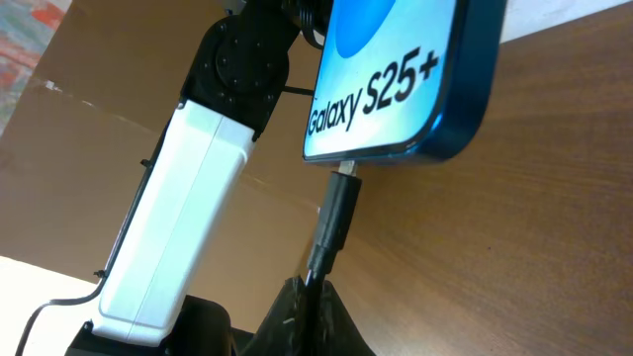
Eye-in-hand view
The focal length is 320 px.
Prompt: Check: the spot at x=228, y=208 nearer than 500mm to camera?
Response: Nope

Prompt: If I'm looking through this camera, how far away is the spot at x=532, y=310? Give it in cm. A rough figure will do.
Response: 34cm

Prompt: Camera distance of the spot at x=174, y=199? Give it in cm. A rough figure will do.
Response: 23cm

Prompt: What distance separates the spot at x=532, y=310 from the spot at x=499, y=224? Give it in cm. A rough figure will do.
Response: 11cm

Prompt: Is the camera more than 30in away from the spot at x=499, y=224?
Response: Nope

